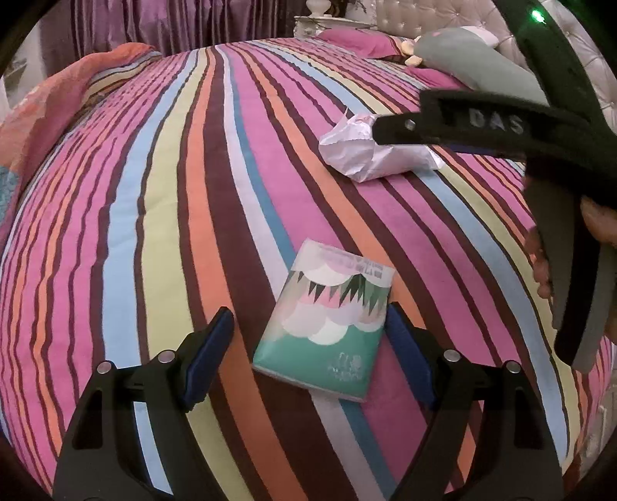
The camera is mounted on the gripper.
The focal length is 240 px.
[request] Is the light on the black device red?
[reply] No, it's green.
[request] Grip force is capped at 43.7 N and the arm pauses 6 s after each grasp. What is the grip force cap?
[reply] 43.7 N
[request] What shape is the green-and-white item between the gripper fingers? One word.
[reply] Rectangular
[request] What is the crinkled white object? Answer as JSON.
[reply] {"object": "crumpled wrapper"}
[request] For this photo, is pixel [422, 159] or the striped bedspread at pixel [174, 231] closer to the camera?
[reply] It's the striped bedspread at pixel [174, 231].
